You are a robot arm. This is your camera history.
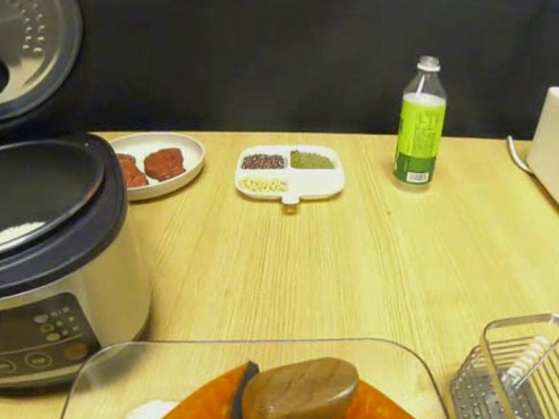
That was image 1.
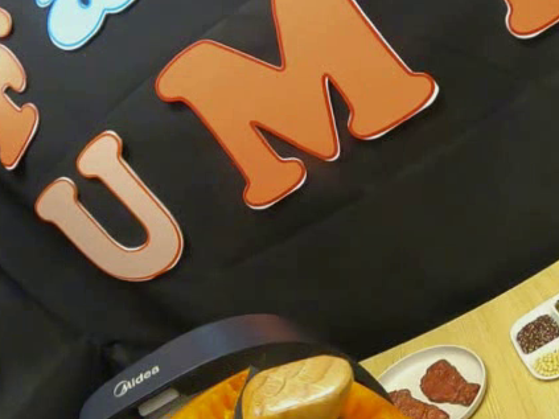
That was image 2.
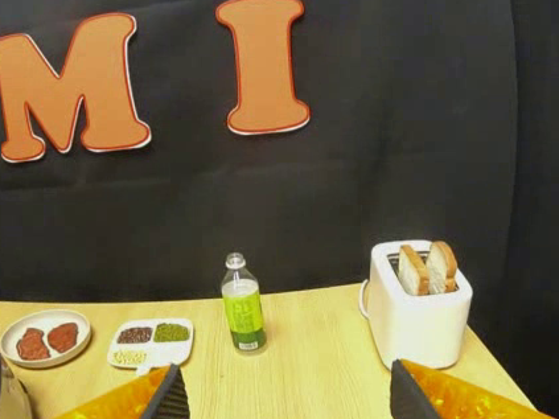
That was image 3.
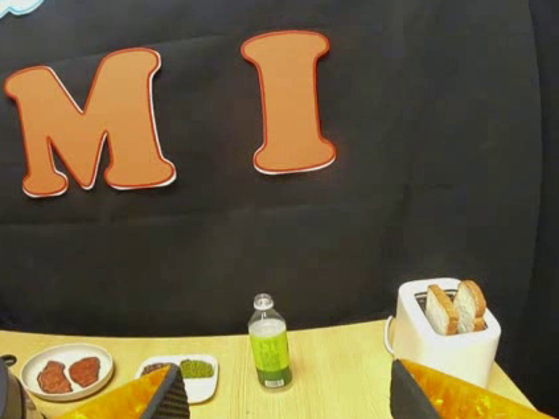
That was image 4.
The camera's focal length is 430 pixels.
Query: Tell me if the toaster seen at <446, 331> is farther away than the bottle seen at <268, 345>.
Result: No.
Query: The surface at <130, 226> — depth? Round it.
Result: 0.88 m.
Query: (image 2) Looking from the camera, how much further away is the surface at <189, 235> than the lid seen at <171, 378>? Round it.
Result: 0.57 m.
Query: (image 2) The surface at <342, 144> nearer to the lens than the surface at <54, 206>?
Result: Yes.
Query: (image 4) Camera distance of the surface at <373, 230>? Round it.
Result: 0.88 m.
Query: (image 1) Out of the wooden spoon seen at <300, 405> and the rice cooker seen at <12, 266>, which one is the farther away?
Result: The rice cooker.
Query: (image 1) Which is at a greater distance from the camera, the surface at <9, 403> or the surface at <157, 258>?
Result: The surface at <157, 258>.
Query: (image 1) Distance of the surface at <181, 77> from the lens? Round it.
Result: 0.79 m.
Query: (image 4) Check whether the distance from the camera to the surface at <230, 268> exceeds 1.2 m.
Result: No.
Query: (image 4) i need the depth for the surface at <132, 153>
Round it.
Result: 0.83 m.
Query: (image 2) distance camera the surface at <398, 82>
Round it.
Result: 0.60 m.
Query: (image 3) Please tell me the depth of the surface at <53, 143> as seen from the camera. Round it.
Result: 0.82 m.
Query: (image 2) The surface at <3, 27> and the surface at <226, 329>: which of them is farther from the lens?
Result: The surface at <3, 27>.
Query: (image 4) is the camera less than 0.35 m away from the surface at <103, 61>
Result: No.
